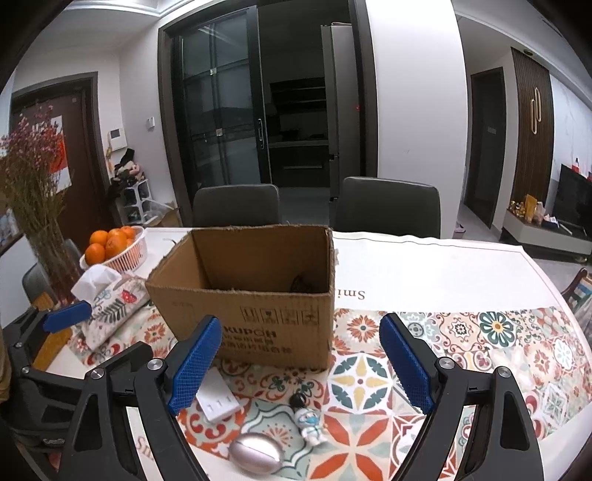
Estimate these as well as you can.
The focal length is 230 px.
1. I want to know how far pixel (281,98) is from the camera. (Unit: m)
2.773 metres
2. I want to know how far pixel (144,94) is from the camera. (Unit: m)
1.201 metres
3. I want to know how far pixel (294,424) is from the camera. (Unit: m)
0.224 metres
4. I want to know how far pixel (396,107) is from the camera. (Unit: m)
1.027 metres
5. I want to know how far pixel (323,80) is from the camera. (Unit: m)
2.511 metres
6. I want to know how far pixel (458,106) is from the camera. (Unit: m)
0.896 metres
